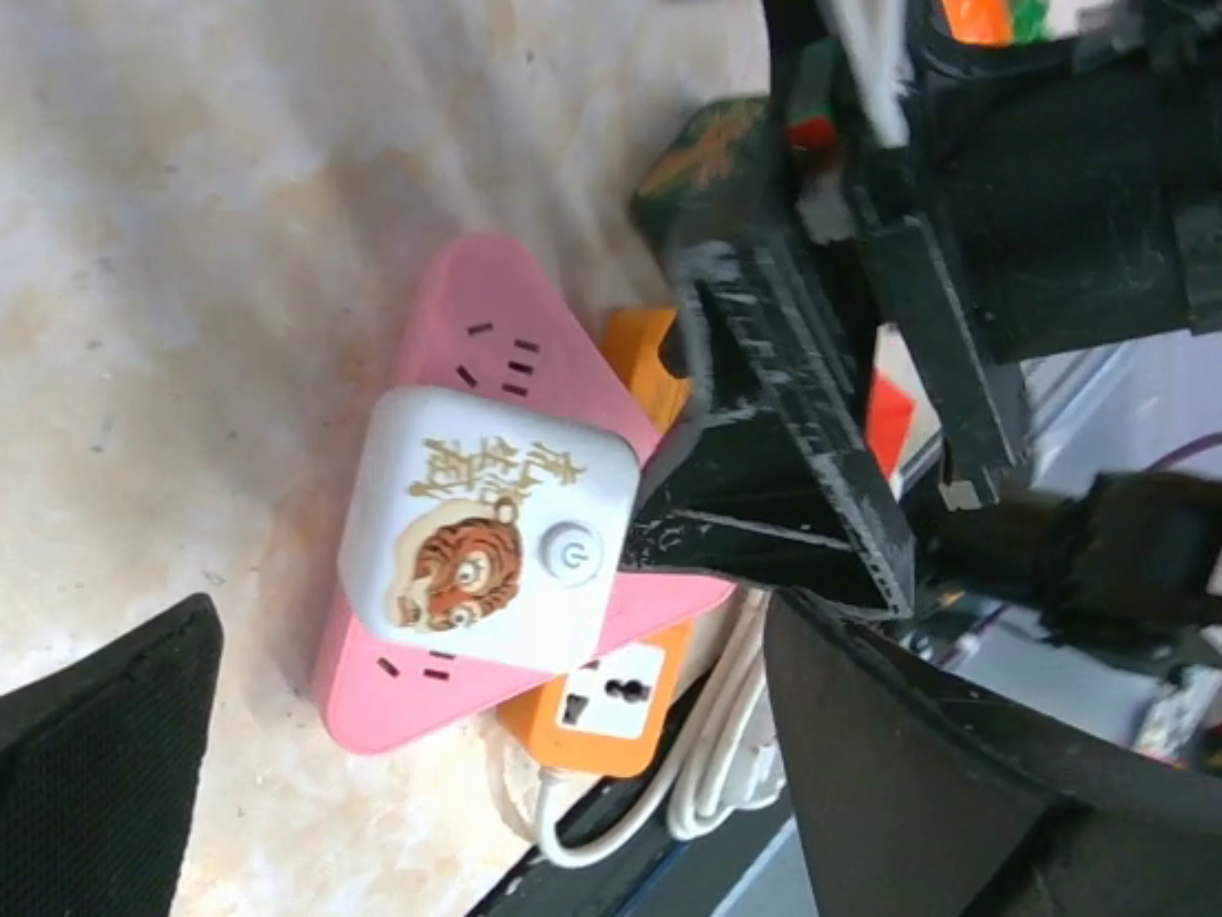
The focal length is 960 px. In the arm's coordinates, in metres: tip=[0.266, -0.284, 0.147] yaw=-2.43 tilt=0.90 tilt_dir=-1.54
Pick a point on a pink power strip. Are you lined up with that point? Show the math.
Pink power strip: pixel (474, 355)
Going straight down, the gripper lands at: (181, 472)
Offset right in the picture ~ 0.072 m
Offset up in the picture ~ 0.029 m
Picture right, in the arm's axes = (cos(yaw), sin(yaw)) = (cos(-2.43), sin(-2.43)) = (-0.757, -0.653)
Picture up, in the arm's axes = (-sin(yaw), cos(yaw)) = (0.653, -0.757)
Move = offset right * picture right + offset up * picture up = 0.072 * (-0.757, -0.653) + 0.029 * (0.653, -0.757) = (-0.036, -0.069) m
New position = tip + move = (0.266, -0.284) + (-0.036, -0.069) = (0.230, -0.353) m
Distance to move = sqrt((-0.036)**2 + (-0.069)**2) = 0.078 m
Lined up (within 0.02 m)? 0.078 >= 0.02, so no
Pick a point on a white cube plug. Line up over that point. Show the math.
White cube plug: pixel (492, 526)
Going straight down, the gripper lands at: (181, 472)
Offset right in the picture ~ 0.042 m
Offset up in the picture ~ -0.005 m
Picture right, in the arm's axes = (cos(yaw), sin(yaw)) = (cos(-2.43), sin(-2.43)) = (-0.757, -0.653)
Picture up, in the arm's axes = (-sin(yaw), cos(yaw)) = (0.653, -0.757)
Move = offset right * picture right + offset up * picture up = 0.042 * (-0.757, -0.653) + (-0.005) * (0.653, -0.757) = (-0.035, -0.024) m
New position = tip + move = (0.266, -0.284) + (-0.035, -0.024) = (0.231, -0.308) m
Distance to move = sqrt((-0.035)**2 + (-0.024)**2) = 0.042 m
Lined up before moving (within 0.02 m)? 0.042 >= 0.02, so no
